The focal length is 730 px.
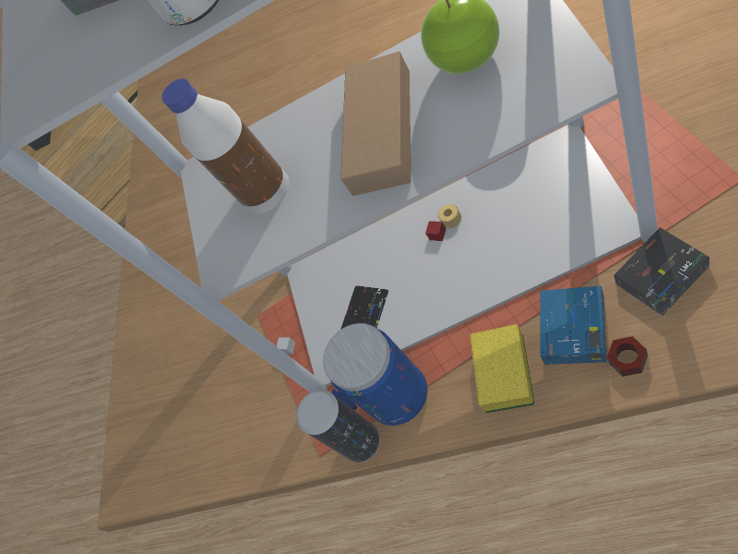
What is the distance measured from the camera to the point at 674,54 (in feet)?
3.357

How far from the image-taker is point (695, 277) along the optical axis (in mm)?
857

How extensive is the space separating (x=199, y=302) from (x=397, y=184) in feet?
0.772

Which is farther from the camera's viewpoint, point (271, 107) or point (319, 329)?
point (271, 107)

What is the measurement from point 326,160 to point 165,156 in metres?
0.203

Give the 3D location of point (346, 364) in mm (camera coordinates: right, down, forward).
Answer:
(-26, 99, 829)

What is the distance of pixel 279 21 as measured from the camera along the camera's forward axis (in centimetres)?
140.8

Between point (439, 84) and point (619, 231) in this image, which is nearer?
point (439, 84)

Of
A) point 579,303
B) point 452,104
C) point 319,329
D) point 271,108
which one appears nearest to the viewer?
point 452,104

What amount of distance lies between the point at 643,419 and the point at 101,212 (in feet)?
4.210

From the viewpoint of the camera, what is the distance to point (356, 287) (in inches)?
40.92

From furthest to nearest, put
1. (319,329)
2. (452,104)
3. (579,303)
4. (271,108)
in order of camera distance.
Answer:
(271,108) > (319,329) > (579,303) > (452,104)

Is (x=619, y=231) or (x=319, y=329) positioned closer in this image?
(x=619, y=231)

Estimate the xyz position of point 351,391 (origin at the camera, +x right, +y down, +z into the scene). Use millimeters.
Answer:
(-19, 129, 825)

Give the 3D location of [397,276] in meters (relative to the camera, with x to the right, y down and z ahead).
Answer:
(0.039, -0.001, 1.022)

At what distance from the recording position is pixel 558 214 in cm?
96.8

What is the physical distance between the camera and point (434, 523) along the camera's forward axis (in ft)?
5.322

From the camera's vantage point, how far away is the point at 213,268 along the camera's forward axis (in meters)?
0.787

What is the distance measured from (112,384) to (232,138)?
600 millimetres

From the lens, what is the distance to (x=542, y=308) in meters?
0.889

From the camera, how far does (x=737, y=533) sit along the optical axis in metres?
1.392

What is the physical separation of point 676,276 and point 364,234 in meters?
0.435

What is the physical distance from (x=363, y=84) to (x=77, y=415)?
1.758 metres
